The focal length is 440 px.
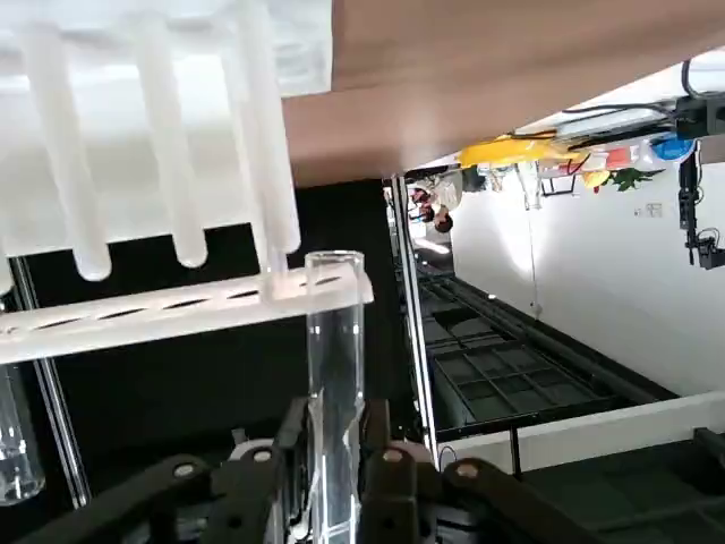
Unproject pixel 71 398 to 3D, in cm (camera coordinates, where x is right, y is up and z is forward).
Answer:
(-89.6, -36.8, 133.5)

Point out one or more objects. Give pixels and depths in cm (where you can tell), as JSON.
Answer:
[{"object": "rack", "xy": [147, 170], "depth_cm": 16.6}, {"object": "clear glass tube", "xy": [333, 340]}]

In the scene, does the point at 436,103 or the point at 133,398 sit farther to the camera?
the point at 133,398

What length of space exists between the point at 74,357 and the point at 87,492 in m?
0.437

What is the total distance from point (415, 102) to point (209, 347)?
1249 millimetres

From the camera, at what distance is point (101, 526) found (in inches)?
3.32

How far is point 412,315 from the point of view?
4.664 ft

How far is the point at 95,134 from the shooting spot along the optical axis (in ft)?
0.529

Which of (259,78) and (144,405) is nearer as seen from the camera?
(259,78)

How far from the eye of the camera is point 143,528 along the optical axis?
0.300 ft

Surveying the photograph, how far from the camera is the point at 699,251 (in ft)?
3.834

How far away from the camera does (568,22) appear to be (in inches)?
7.44

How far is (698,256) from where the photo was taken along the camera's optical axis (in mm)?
1179

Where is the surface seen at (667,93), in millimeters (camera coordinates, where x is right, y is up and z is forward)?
(333, 203, 478)

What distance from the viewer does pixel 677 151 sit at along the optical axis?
2.538 ft

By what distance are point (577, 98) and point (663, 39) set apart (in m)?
0.156

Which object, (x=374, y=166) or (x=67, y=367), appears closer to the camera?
(x=374, y=166)

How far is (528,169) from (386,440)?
3.298ft
